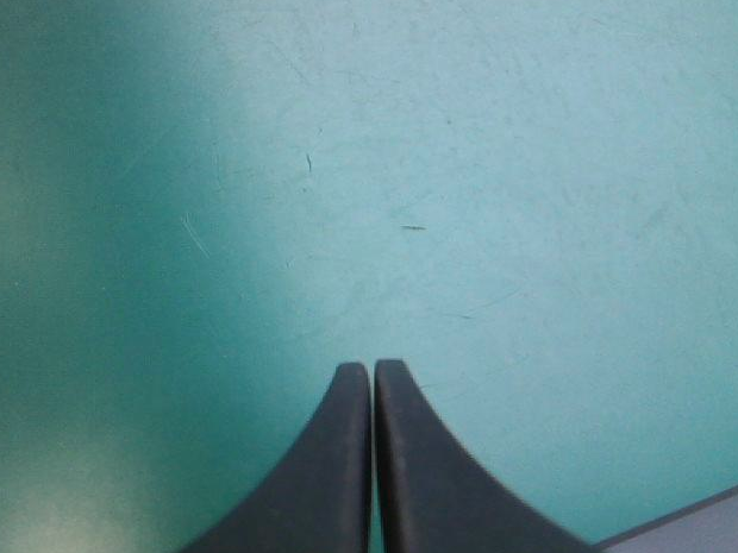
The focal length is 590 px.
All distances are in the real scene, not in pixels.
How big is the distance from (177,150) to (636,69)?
0.197 m

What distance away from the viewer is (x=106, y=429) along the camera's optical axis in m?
0.208

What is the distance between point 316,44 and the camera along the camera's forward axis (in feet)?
0.822

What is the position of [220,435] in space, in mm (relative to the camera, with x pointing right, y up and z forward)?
(-52, -56, 209)

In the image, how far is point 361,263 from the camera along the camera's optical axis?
227 millimetres

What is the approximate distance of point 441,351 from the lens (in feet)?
0.720

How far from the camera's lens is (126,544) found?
7.87 inches

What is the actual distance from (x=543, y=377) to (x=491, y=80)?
12.6cm

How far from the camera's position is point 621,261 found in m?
0.231

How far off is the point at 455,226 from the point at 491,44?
0.087 meters

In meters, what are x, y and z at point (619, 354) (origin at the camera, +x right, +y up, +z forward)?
(0.093, -0.029, 0.222)

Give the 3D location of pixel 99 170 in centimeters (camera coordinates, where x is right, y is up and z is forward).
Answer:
(-10.6, 4.2, 23.2)

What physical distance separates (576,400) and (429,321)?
0.060m

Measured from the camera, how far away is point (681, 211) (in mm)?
238

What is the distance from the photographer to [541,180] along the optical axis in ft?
0.783

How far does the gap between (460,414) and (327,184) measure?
0.333 feet

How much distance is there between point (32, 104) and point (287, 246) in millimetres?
121

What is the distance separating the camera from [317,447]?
0.085 m
